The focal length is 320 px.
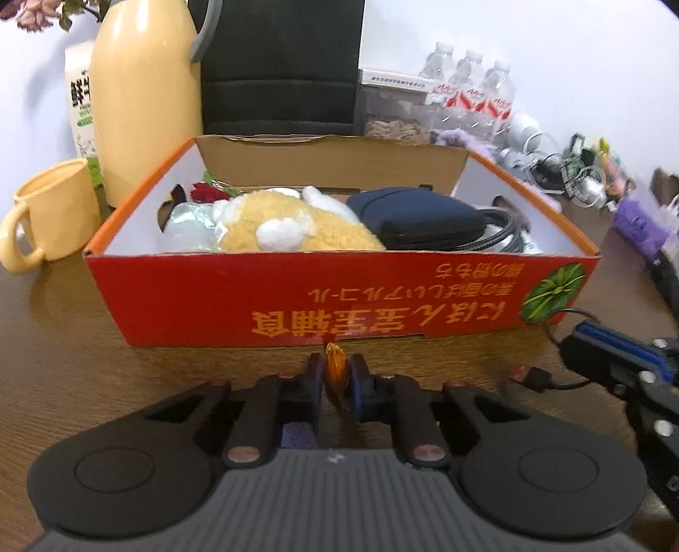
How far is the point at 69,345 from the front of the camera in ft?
0.514

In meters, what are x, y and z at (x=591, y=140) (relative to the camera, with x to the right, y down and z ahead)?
(0.645, -0.363, 0.548)

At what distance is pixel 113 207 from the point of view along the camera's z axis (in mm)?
305

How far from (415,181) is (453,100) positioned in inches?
9.60

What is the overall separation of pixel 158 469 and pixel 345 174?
339mm

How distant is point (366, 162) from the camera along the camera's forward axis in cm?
33.6

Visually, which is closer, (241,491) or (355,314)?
(241,491)

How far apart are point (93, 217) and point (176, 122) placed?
132 millimetres

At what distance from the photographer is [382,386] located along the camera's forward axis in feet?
0.331

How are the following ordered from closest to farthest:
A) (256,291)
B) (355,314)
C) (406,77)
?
(256,291) → (355,314) → (406,77)

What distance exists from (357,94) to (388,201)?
0.925 feet

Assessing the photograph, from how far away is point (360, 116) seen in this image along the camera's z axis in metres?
0.432

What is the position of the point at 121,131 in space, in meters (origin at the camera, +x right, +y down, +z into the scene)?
(-0.224, -0.158, 0.244)

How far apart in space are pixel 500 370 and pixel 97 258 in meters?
0.237

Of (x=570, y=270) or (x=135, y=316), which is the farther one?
(x=570, y=270)

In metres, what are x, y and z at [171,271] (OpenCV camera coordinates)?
(-0.076, -0.006, 0.131)

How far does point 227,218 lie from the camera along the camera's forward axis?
5.75 inches

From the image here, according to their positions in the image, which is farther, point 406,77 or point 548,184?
point 548,184

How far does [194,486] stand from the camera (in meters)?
0.045

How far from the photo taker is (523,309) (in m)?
0.189

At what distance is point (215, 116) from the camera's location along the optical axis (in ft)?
1.276

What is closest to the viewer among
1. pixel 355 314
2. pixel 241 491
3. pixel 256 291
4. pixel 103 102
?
pixel 241 491

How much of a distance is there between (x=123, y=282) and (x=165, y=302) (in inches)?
0.97
